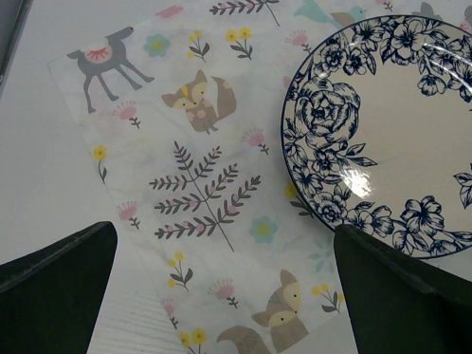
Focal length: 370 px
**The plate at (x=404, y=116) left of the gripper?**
no

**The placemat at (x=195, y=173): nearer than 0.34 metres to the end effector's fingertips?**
yes

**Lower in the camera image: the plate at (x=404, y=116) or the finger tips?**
the finger tips

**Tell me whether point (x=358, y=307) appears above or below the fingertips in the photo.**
below

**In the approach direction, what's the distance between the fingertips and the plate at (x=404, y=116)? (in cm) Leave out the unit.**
19

